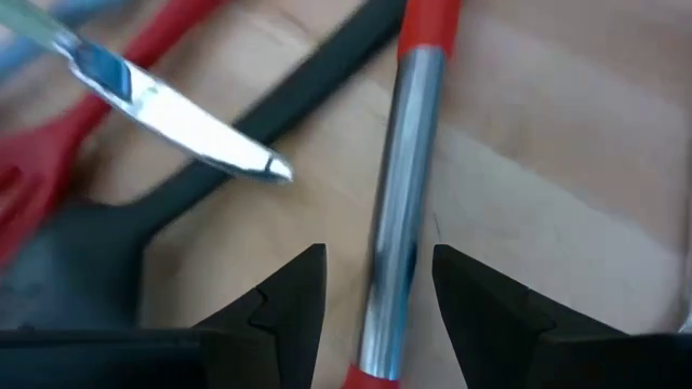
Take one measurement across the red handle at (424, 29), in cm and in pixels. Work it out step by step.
True size ≈ 1.9 cm
Opposite edges: (402, 29), (456, 29)
Size in pixels = 456 − 402 = 54 px
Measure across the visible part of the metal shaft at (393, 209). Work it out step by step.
True size ≈ 1.5 cm
Opposite edges: (375, 207), (421, 214)
Size in pixels = √((421 − 375)² + (214 − 207)²) = 47 px
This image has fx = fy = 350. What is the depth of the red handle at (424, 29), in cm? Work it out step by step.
Distance from the camera = focal length × true size / size in pixels = 350 × 1.9 / 54 = 12.3 cm
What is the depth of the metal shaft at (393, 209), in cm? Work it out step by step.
Distance from the camera = focal length × true size / size in pixels = 350 × 1.5 / 47 = 11.2 cm
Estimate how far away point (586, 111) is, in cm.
12.0
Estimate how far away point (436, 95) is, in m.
0.116
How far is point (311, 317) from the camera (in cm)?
8.3
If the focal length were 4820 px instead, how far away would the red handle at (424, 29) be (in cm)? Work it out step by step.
Distance from the camera = focal length × true size / size in pixels = 4820 × 1.9 / 54 = 169.6 cm
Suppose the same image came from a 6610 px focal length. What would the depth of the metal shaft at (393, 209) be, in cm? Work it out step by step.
Distance from the camera = focal length × true size / size in pixels = 6610 × 1.5 / 47 = 211.0 cm
